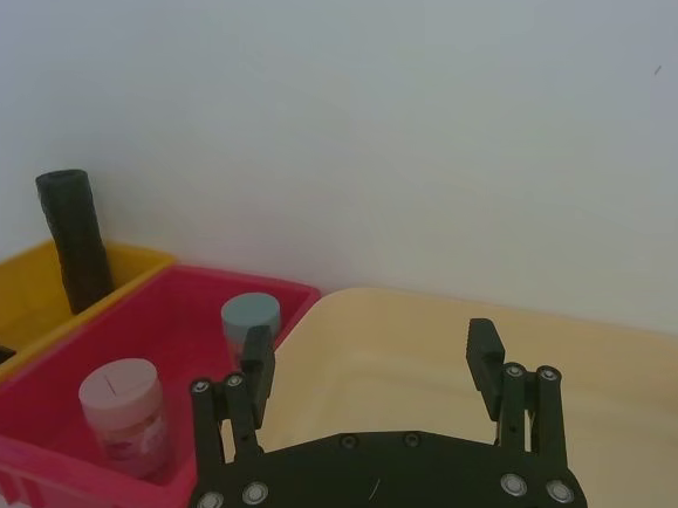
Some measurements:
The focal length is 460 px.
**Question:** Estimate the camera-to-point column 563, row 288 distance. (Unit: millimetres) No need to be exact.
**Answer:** 370 mm

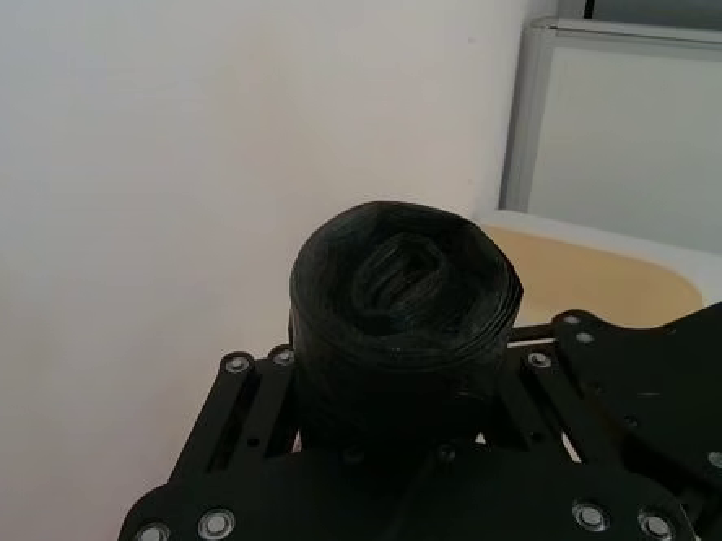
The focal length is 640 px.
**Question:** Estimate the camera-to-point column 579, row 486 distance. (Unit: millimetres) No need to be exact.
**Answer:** 121 mm

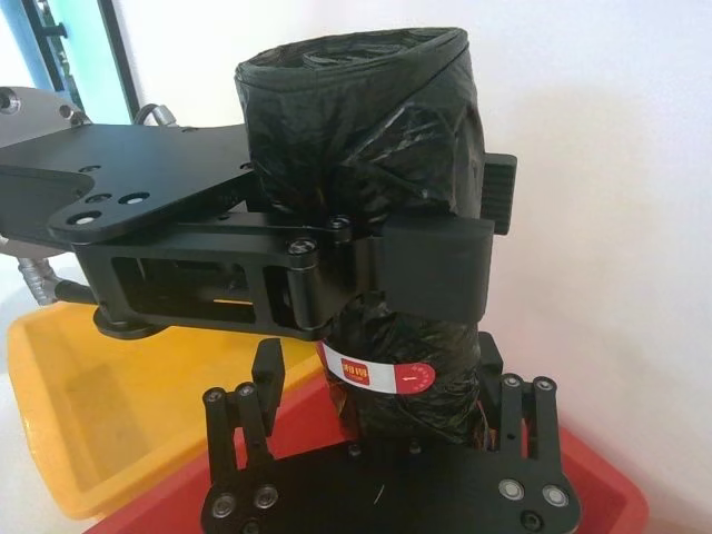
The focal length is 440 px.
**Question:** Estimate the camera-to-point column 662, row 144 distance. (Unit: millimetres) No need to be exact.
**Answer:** 174 mm

